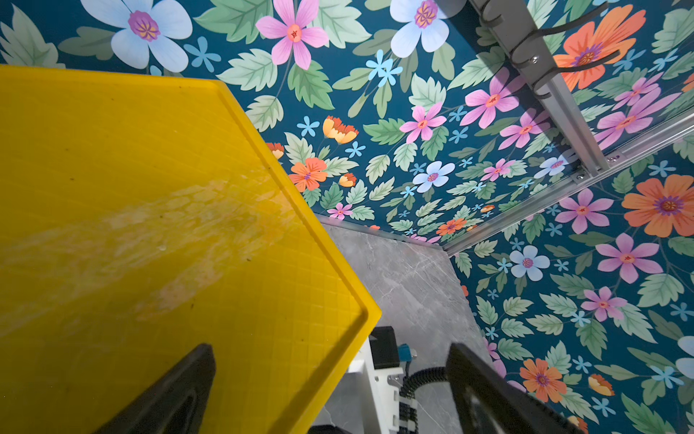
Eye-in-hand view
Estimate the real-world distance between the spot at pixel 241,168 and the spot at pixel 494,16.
11.4 in

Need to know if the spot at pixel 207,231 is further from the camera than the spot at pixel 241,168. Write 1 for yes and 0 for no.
0

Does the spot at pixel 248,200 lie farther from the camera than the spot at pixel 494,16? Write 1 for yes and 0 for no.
0

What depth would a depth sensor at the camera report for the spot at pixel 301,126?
14.3 in

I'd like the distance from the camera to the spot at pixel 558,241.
24.6 in

